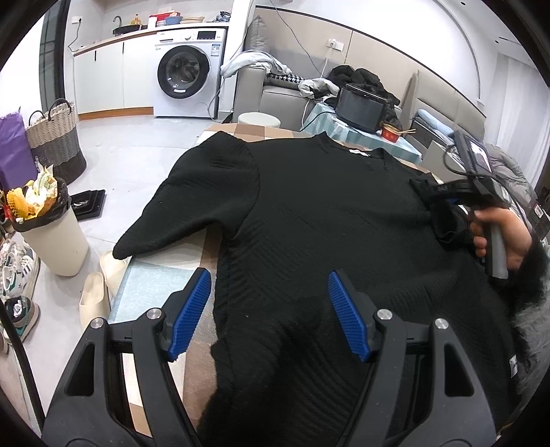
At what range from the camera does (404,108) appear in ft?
8.010

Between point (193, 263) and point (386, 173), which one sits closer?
point (193, 263)

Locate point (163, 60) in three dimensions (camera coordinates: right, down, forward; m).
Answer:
(-0.967, -1.485, 1.413)

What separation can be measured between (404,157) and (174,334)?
4.496ft

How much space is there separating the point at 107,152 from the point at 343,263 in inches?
76.64

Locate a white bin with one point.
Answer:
(58,237)

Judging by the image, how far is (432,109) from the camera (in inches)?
87.32

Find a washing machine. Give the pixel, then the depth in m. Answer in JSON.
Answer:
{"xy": [187, 72], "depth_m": 1.577}

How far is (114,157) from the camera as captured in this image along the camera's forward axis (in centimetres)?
135.0

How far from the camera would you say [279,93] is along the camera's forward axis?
1.517m

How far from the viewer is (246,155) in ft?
1.448

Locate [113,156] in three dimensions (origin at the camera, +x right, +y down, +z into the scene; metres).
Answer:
(-1.238, -0.497, 1.352)

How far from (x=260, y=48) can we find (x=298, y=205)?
6.473ft

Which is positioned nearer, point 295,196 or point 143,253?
point 143,253

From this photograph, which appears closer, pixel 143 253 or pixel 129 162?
pixel 143 253

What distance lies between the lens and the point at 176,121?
1.918 m

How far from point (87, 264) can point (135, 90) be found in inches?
79.73

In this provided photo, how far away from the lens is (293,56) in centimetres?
193.6

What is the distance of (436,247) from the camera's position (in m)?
0.335
